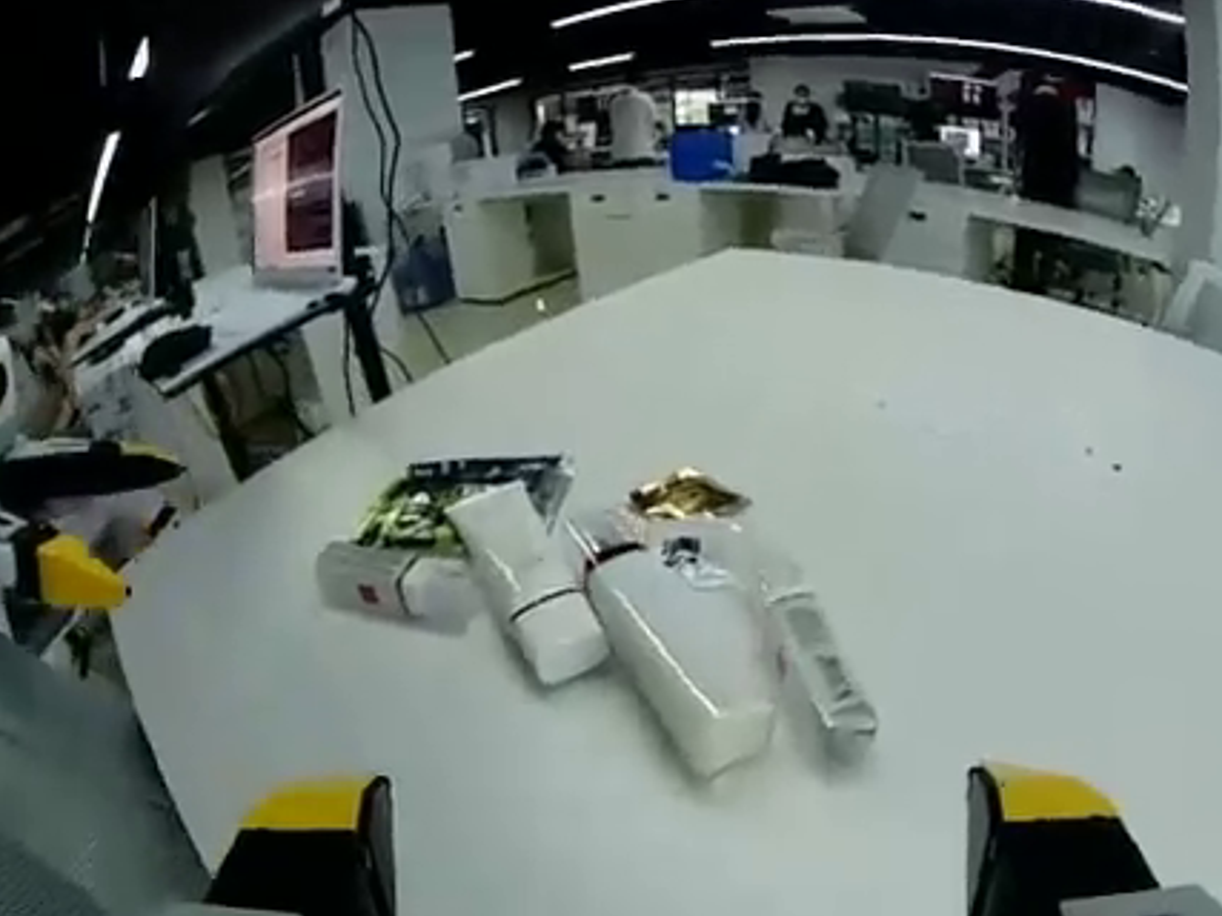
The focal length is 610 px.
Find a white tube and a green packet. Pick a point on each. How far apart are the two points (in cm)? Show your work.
White tube: at (522, 571), depth ≈ 32.8 cm
Green packet: at (407, 519), depth ≈ 42.2 cm
Gap in the image plane ≈ 11.8 cm
Depth gap = 42.2 − 32.8 = 9.4 cm
Straight-line distance = √(gap in the image plane² + depth gap²) = √(11.8² + 9.4²) = 15.1 cm
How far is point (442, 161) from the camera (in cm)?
323.3
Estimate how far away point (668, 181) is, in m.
2.62
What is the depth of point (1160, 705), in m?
0.24
